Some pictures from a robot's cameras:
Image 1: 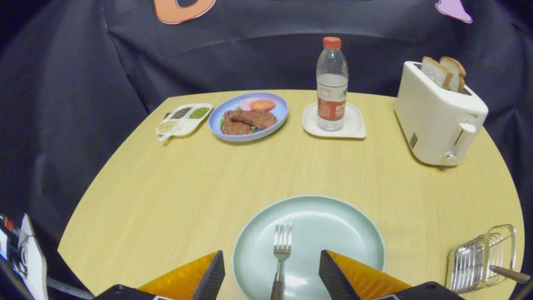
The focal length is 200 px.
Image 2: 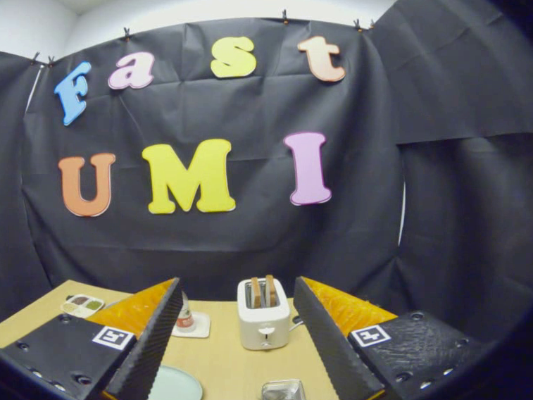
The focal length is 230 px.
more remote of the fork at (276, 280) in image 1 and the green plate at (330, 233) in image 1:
The green plate
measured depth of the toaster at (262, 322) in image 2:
43.4 cm
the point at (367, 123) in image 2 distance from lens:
79.0 cm
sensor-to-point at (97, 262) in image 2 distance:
76.1 cm
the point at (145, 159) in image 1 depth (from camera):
46.7 cm
